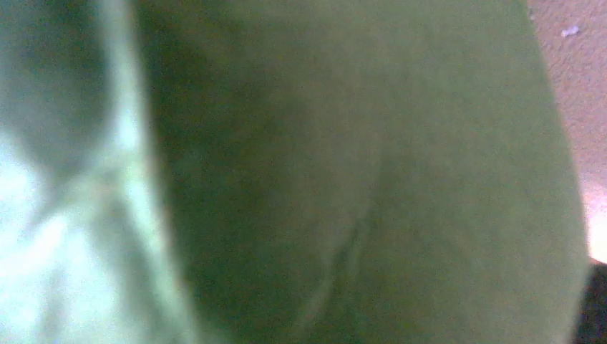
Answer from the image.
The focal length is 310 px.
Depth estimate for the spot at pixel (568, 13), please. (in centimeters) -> 6.7 cm.
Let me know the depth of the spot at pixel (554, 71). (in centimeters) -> 7.5 cm.
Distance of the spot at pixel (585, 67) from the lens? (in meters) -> 0.069 m.
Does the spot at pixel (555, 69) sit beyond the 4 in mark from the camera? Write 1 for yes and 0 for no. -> 0
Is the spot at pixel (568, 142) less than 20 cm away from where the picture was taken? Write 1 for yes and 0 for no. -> 1
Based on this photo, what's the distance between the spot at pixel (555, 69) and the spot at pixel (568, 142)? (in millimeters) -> 20 mm.
